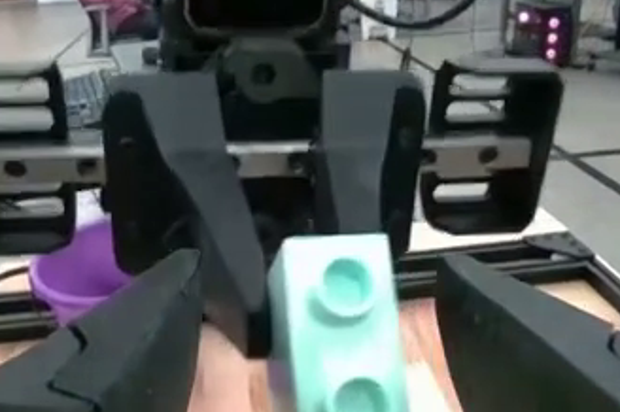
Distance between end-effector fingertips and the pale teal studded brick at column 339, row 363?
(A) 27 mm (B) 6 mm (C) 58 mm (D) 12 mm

(A)

